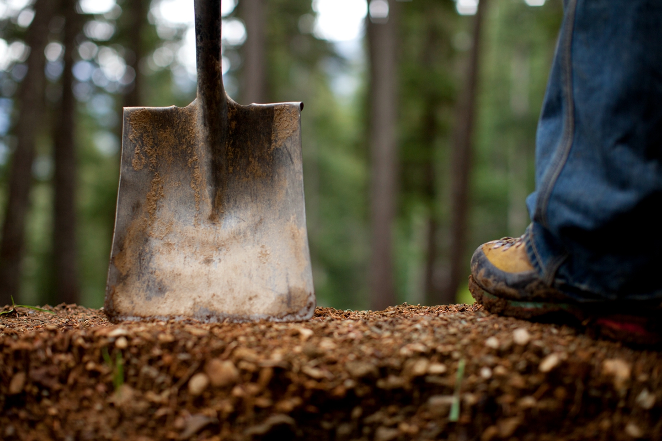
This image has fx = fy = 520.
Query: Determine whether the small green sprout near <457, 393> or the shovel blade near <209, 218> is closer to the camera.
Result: The small green sprout.
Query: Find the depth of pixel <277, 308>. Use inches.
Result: Roughly 25.4 inches.
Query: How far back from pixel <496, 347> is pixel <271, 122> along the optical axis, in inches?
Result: Roughly 8.6 inches.
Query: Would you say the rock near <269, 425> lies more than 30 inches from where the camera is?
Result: Nope.
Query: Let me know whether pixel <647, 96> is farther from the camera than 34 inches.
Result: Nope.
